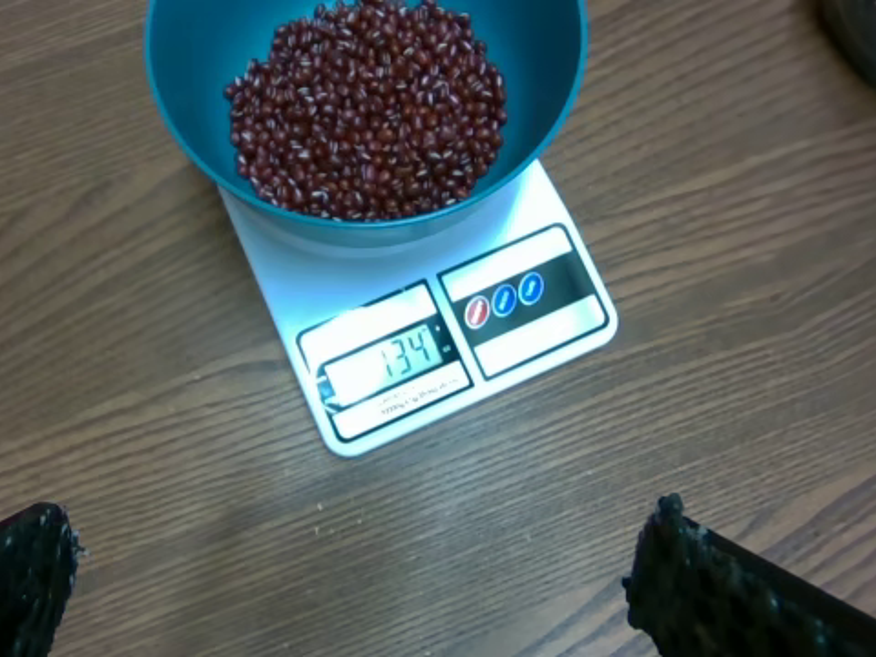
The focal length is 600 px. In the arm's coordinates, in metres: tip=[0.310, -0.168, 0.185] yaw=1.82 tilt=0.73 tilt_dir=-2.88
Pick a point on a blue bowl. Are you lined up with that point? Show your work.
Blue bowl: at (188, 83)
Spot straight below the gripper: (366, 511)
Error right in the picture ≈ -0.076 m
Error up in the picture ≈ 0.172 m
Picture right, in the arm's axes = (cos(yaw), sin(yaw)) = (cos(1.82), sin(1.82)) = (-0.247, 0.969)
Picture up, in the arm's axes = (-sin(yaw), cos(yaw)) = (-0.969, -0.247)
Move = error right × picture right + error up × picture up = -0.076 × (-0.247, 0.969) + 0.172 × (-0.969, -0.247) = (-0.148, -0.116) m
Target = tip + move = (0.310, -0.168) + (-0.148, -0.116) = (0.162, -0.284) m
Distance to move = √((-0.148)² + (-0.116)²) = 0.188 m
Lined up (within 0.02 m)? 0.188 ≥ 0.02, so no
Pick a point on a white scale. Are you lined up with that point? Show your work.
White scale: at (535, 302)
Spot straight below the gripper: (366, 511)
Error right in the picture ≈ 0.079 m
Error up in the picture ≈ 0.097 m
Picture right, in the arm's axes = (cos(yaw), sin(yaw)) = (cos(1.82), sin(1.82)) = (-0.247, 0.969)
Picture up, in the arm's axes = (-sin(yaw), cos(yaw)) = (-0.969, -0.247)
Move = error right × picture right + error up × picture up = 0.079 × (-0.247, 0.969) + 0.097 × (-0.969, -0.247) = (-0.114, 0.053) m
Target = tip + move = (0.310, -0.168) + (-0.114, 0.053) = (0.196, -0.115) m
Distance to move = √((-0.114)² + 0.053²) = 0.126 m
Lined up (within 0.02 m)? 0.126 ≥ 0.02, so no
